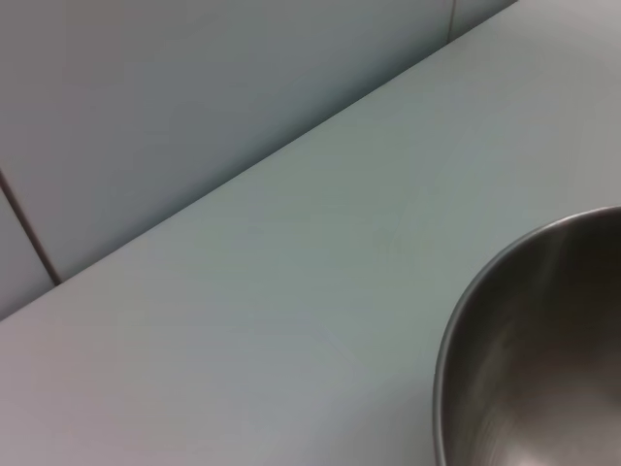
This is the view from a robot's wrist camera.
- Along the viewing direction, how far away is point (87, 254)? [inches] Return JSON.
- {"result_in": 14.4}
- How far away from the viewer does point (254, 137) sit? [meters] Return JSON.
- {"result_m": 0.420}
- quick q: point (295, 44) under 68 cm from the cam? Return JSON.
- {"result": true}
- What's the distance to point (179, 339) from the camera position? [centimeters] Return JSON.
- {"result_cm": 31.9}
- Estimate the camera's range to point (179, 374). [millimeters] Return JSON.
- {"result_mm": 305}
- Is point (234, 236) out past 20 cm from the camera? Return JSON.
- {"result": true}
